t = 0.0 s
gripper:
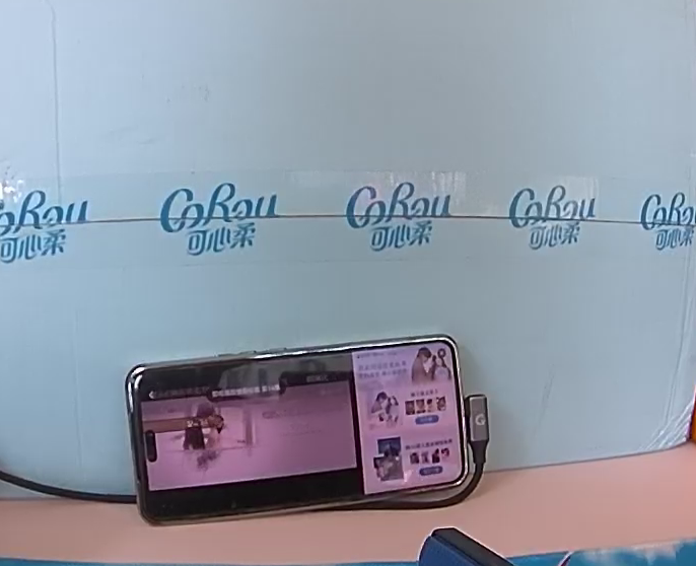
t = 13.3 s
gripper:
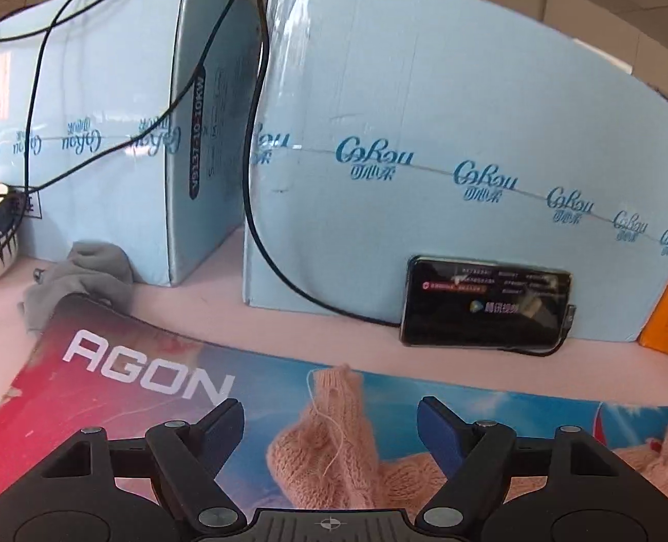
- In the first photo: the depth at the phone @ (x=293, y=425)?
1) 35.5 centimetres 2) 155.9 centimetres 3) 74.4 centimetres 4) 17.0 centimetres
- 1)
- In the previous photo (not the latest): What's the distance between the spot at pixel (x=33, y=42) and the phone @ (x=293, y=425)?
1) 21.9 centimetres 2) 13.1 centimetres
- 1)
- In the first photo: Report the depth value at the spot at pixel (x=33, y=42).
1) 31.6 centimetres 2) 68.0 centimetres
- 1)
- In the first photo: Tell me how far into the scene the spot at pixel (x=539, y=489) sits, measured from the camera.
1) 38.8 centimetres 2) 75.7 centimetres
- 1)
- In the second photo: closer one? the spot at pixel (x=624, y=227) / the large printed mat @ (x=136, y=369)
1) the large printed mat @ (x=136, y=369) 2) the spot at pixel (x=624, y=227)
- 1)
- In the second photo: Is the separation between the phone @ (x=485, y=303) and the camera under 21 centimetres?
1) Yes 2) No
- 2)
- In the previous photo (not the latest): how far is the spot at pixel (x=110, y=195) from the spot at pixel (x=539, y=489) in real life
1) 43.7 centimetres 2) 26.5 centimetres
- 2)
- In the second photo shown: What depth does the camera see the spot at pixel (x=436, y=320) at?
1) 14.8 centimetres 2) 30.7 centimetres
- 2)
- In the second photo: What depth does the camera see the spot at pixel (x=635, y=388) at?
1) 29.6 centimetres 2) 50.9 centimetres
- 1)
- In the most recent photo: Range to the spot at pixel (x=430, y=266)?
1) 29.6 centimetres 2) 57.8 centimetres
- 1)
